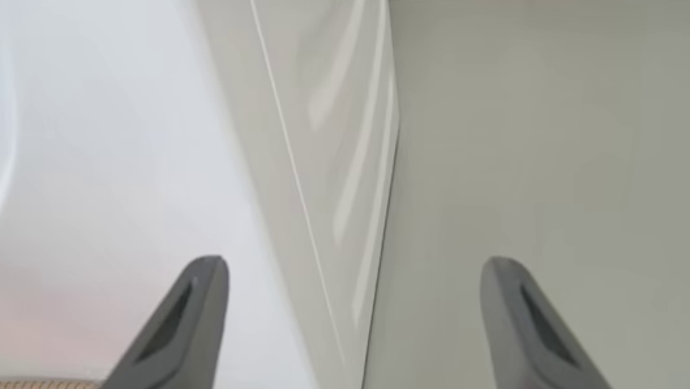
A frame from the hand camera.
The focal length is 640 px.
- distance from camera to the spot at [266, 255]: 28.0 centimeters
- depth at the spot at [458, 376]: 49.7 centimeters
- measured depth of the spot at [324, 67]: 35.0 centimeters
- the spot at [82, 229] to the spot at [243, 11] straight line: 12.6 centimeters
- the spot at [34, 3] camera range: 20.3 centimeters
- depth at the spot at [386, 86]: 58.7 centimeters
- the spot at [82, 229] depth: 28.5 centimeters
